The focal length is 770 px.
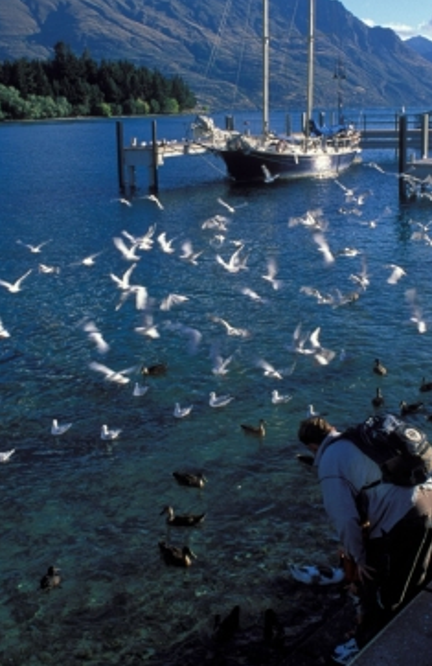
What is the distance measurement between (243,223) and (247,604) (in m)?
32.1

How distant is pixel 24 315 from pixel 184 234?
15.6 metres

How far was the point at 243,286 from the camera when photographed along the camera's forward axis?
82.2 feet

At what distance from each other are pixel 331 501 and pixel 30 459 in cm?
823

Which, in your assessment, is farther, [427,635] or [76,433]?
[76,433]

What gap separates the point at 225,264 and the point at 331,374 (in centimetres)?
1087

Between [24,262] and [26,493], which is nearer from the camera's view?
[26,493]

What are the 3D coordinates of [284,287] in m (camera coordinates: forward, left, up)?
(24.82, -2.19, 1.46)

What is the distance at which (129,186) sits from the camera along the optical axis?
172 feet

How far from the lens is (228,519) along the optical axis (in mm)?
10807

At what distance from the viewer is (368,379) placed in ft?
52.7

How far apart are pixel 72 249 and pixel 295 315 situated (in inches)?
584

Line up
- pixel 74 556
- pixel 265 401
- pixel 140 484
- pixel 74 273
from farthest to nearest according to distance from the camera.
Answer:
1. pixel 74 273
2. pixel 265 401
3. pixel 140 484
4. pixel 74 556

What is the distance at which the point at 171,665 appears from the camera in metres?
7.99

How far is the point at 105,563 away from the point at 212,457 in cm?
331

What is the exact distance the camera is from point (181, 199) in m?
50.1

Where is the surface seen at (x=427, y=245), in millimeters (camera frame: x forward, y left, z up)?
(32040, -8894, 3669)

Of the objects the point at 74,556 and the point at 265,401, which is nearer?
the point at 74,556

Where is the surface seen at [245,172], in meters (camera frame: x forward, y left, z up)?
(55.81, -2.14, 11.74)

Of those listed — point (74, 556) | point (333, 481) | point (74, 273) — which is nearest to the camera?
point (333, 481)

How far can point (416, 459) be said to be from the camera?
5889 millimetres

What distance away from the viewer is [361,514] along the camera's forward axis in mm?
6152

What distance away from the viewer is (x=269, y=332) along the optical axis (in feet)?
65.2
